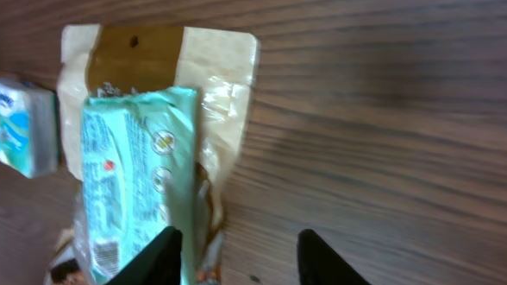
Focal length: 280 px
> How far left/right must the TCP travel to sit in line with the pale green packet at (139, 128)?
Best guess: 5.8 cm left.
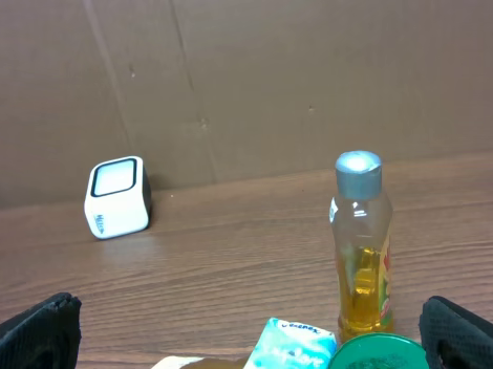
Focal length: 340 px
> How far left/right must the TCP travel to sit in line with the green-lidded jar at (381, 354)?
Best guess: 6.9 cm right.
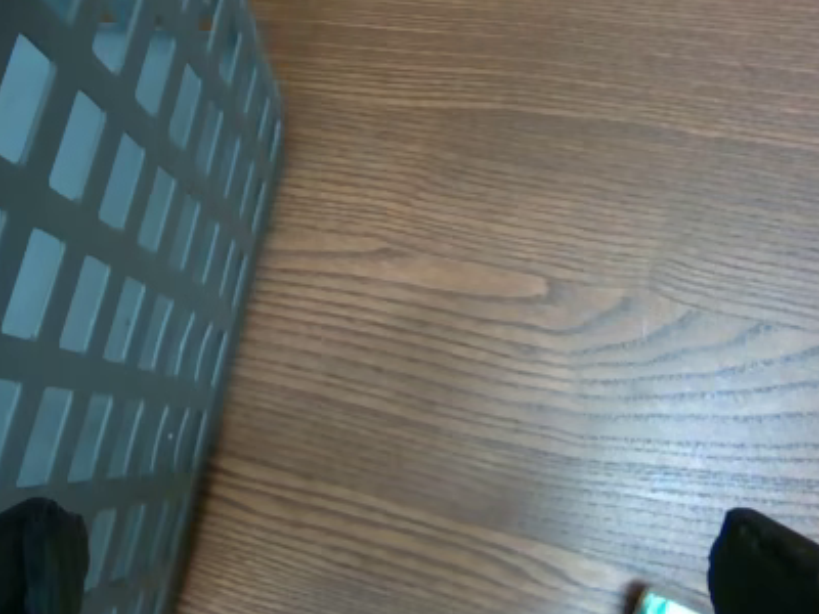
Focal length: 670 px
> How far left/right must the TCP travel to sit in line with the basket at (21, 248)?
Best guess: 9.0 cm left.
